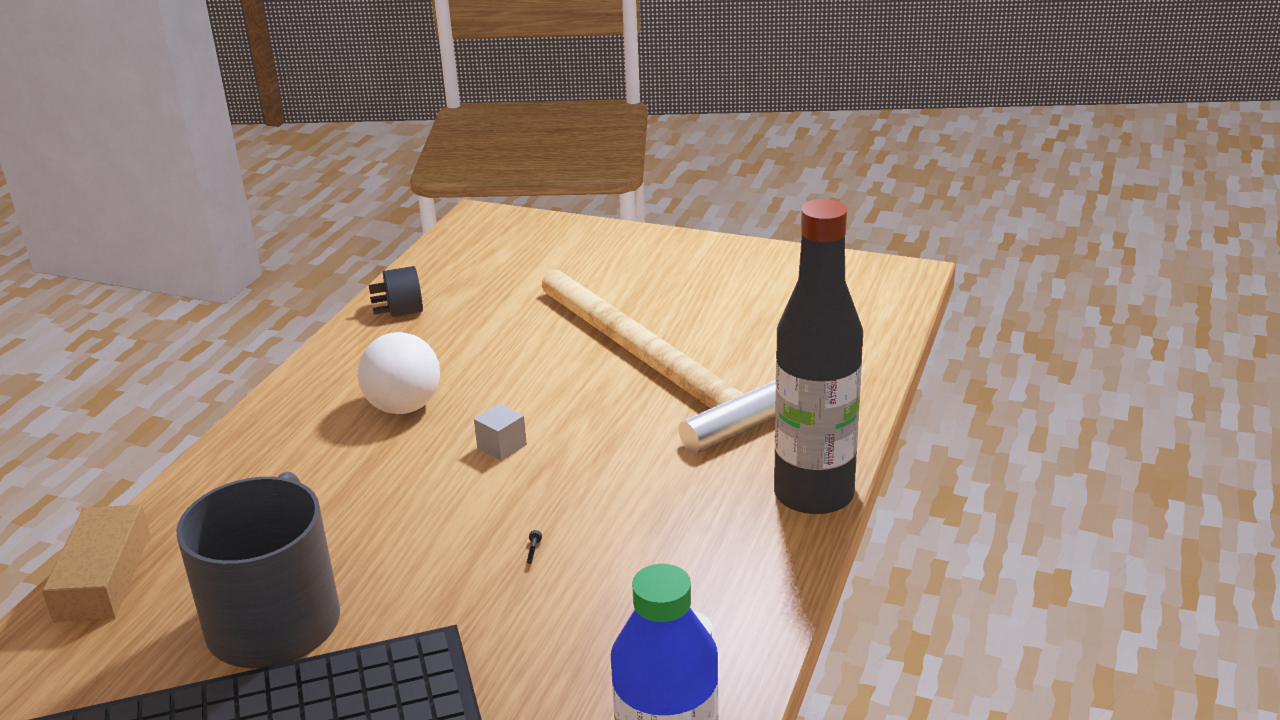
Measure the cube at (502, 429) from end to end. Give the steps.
Actual size: about 4.4 cm
Edges: (477, 445), (523, 417)
Size in the image = sqrt((523 - 477)^2 + (445 - 417)^2) = 54 px
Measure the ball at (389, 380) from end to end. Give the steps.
Actual size: about 6.5 cm
Edges: (369, 401), (427, 344)
Size in the image = sqrt((427 - 369)^2 + (401 - 344)^2) = 81 px
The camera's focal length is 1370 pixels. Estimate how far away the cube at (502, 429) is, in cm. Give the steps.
Distance = focal length * actual size / size in the image = 1370 * 4.4 / 54 = 111.6 cm
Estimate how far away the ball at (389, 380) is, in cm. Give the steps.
Distance = focal length * actual size / size in the image = 1370 * 6.5 / 81 = 109.9 cm
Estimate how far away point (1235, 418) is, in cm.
261.6
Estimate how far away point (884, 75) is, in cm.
396.1
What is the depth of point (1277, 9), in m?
3.824
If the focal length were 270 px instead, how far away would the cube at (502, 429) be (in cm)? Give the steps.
Distance = focal length * actual size / size in the image = 270 * 4.4 / 54 = 22.0 cm
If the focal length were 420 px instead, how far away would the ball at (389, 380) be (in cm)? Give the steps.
Distance = focal length * actual size / size in the image = 420 * 6.5 / 81 = 33.7 cm
